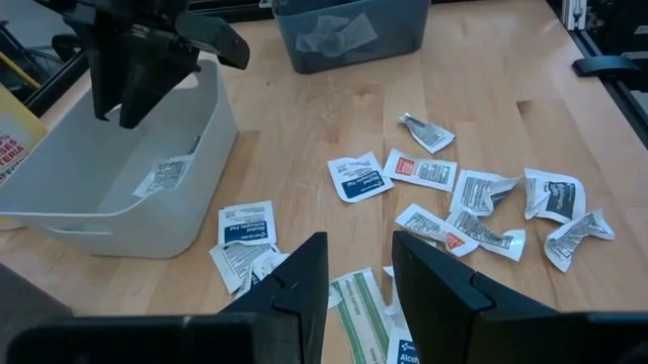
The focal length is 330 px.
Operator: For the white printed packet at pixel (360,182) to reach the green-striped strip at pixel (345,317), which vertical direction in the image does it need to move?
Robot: down
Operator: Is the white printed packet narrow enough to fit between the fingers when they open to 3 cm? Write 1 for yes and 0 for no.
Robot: 0
